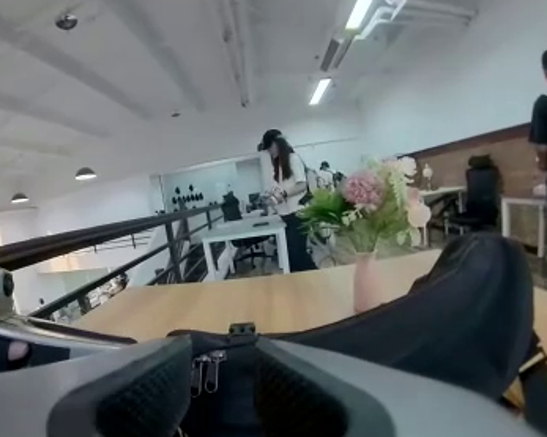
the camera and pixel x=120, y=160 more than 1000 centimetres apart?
Nope
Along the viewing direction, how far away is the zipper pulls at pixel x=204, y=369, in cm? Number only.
15.5
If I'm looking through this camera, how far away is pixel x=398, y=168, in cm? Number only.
39.1
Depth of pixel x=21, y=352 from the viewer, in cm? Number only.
7.3
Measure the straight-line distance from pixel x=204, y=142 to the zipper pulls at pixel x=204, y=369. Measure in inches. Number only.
250.3
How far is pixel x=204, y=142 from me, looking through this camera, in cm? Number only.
589.6
